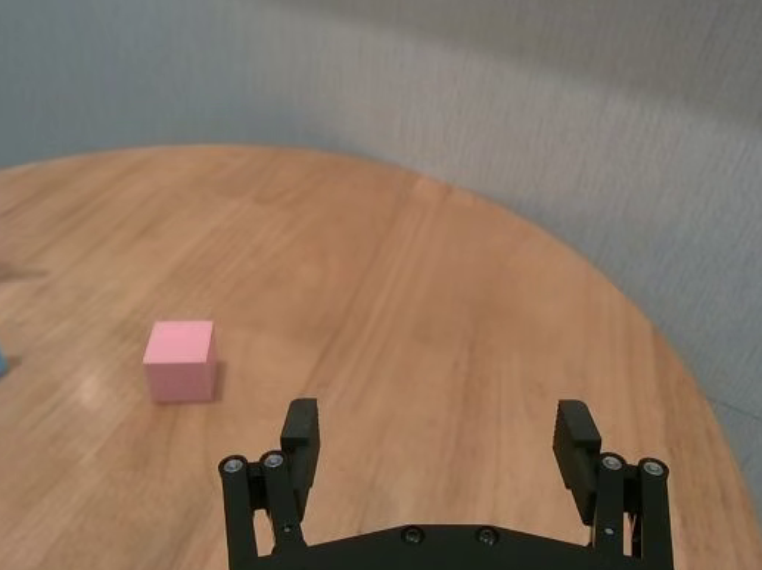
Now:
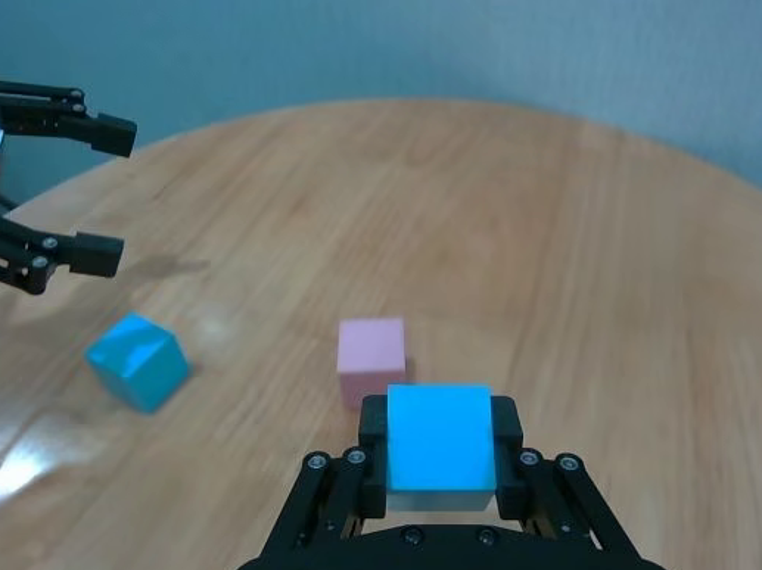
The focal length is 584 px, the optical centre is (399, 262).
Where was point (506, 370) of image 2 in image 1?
[308, 374]
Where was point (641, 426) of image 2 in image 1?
[416, 419]
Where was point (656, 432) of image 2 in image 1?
[427, 424]
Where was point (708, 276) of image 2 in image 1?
[497, 303]
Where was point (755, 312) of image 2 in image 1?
[529, 333]
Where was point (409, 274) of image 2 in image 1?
[237, 292]
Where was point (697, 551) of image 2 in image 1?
[441, 516]
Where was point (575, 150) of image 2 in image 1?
[408, 199]
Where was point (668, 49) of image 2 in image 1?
[483, 118]
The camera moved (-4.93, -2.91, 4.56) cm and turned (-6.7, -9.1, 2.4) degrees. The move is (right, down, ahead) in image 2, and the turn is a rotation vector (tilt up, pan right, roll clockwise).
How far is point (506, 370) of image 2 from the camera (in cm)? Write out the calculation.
Same point in image 1: (308, 374)
Lens distortion: small
Corrected for the turn = (308, 374) rotated by (6.7, 9.1, -2.4) degrees = (405, 305)
Shift in x = 405 - 506 = -101 px
Pixels from centre = 405 - 399 = 6 px
Depth = (focal length * move right - pixels from centre * move ahead) / shift = (584 * (-4.93) - 6 * 4.56) / (-101) = (-2879.12 - 27.36) / (-101) = -2906.48 / (-101) = 28.8 cm
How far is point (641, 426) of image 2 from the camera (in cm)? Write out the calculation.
Same point in image 1: (416, 419)
Lens distortion: small
Corrected for the turn = (416, 419) rotated by (6.7, 9.1, -2.4) degrees = (514, 347)
Shift in x = 514 - 641 = -127 px
Pixels from centre = 514 - 399 = 115 px
Depth = (focal length * move right - pixels from centre * move ahead) / shift = (584 * (-4.93) - 115 * 4.56) / (-127) = (-2879.12 - 524.4) / (-127) = -3403.52 / (-127) = 26.8 cm
